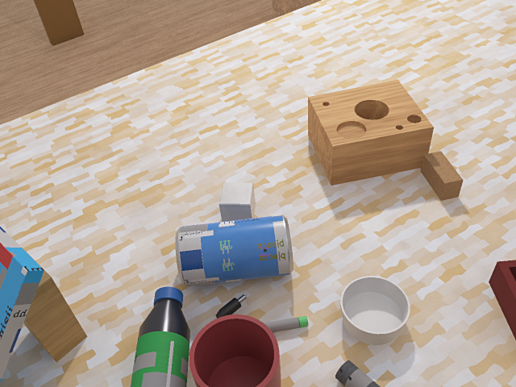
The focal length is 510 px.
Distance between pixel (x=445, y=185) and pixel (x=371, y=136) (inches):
4.1 in
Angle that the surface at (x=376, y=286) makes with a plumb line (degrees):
7°
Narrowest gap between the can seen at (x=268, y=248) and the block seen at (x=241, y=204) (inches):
1.2 in
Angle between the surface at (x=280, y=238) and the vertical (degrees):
64°
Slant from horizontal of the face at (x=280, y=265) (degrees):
80°
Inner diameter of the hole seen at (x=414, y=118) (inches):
0.7 in
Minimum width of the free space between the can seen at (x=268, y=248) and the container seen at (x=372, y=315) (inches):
2.3 in
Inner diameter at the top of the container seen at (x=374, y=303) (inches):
2.5 in
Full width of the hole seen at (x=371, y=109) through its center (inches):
1.7 in
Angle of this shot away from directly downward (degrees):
45°
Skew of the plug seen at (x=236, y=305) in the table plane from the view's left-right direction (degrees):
43°
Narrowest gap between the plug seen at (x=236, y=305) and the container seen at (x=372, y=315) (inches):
4.0 in
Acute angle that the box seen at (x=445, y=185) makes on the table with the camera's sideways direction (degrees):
77°
